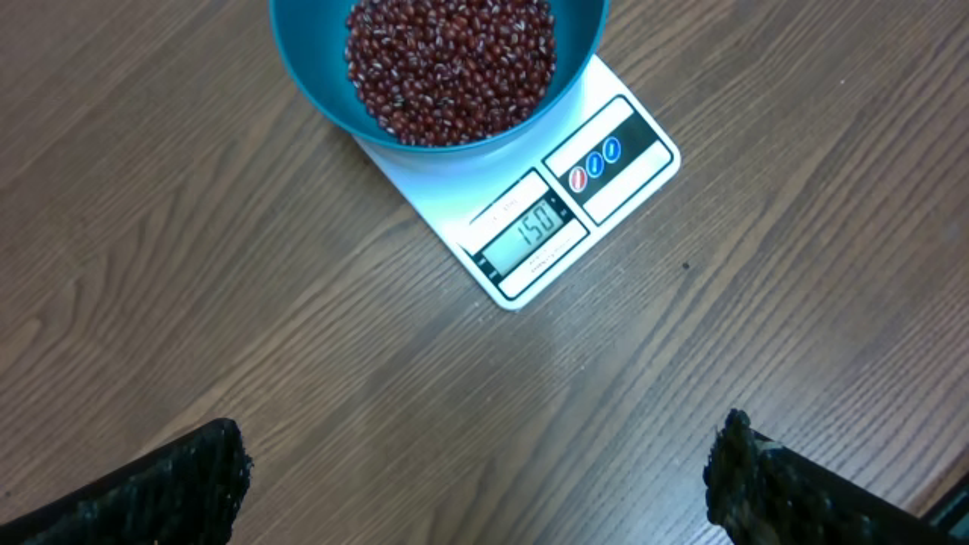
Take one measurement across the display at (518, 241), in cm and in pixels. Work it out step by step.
Actual size ≈ 5.2 cm
Opposite edges: (492, 264), (554, 210)
Size in the image = √((554 − 492)² + (264 − 210)²) = 82 px
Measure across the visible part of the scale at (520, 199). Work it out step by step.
Actual size ≈ 15.2 cm
Opposite edges: (435, 230), (615, 75)
Size in the image = √((615 − 435)² + (230 − 75)²) = 238 px
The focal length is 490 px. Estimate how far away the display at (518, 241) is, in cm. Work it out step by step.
Depth = focal length × actual size ÷ size in the image = 490 × 5.2 ÷ 82 = 31.1 cm
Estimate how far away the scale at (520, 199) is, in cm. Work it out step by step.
Depth = focal length × actual size ÷ size in the image = 490 × 15.2 ÷ 238 = 31.3 cm
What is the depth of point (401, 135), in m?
0.29
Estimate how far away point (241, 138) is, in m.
0.35
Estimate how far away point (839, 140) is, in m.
0.33
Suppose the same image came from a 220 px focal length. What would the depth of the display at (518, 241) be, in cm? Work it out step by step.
Depth = focal length × actual size ÷ size in the image = 220 × 5.2 ÷ 82 = 14.0 cm
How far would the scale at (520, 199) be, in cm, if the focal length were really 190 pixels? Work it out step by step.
Depth = focal length × actual size ÷ size in the image = 190 × 15.2 ÷ 238 = 12.1 cm
